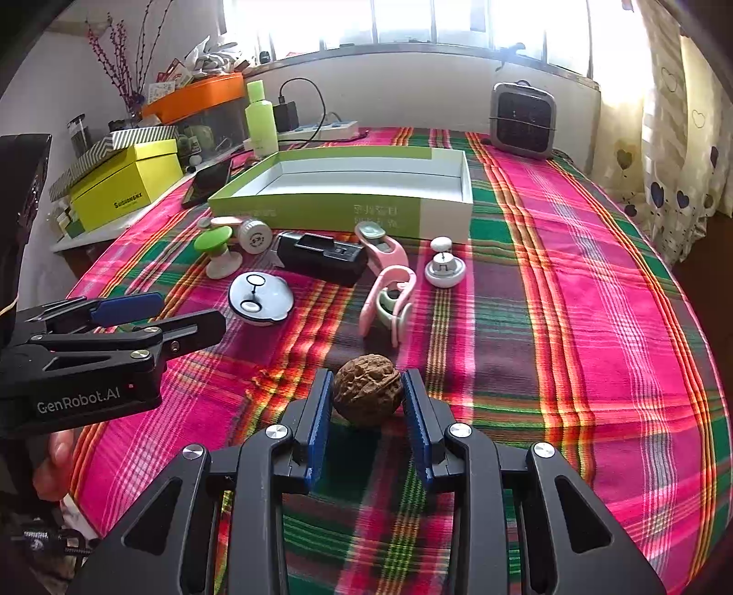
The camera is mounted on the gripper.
How far is the point at (340, 473) from me, looking through this camera?
=> 10.4 cm
How far off is the point at (172, 374) from whoever took this picture?
=> 14.3 cm
Can you tell me which is farther away, the point at (360, 257) or the point at (450, 424)?
=> the point at (360, 257)
